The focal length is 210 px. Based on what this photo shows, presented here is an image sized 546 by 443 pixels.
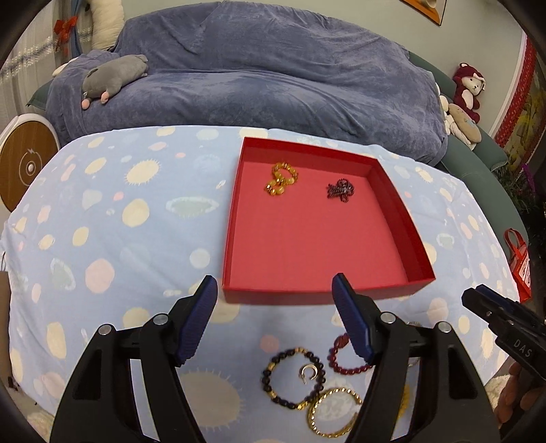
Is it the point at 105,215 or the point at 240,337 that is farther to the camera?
the point at 105,215

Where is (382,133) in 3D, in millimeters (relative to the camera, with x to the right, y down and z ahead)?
(521, -421, 840)

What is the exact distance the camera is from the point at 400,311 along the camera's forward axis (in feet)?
0.70

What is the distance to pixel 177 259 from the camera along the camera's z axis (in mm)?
220

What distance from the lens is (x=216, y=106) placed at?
721mm

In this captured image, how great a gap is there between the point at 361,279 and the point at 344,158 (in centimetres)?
21.1

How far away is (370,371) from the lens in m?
0.17

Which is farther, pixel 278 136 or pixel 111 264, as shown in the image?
pixel 278 136

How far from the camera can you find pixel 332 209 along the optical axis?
306 millimetres

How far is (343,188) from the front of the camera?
325mm

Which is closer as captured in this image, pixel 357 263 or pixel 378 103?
pixel 357 263

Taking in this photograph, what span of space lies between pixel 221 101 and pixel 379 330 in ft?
2.85

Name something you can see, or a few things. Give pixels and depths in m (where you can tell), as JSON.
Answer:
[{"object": "round white-rimmed wooden disc", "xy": [24, 167]}, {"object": "dark red teddy", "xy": [469, 90]}, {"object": "grey plush mouse", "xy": [113, 77]}, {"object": "blue-grey throw", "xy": [273, 78], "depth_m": 0.846}]

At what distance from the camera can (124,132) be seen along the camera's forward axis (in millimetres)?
381

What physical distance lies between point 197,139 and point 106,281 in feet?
1.01

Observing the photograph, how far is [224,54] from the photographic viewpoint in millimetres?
877

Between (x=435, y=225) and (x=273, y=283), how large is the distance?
1.135 feet

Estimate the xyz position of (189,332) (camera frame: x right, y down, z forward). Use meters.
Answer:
(-0.034, 0.045, 0.072)
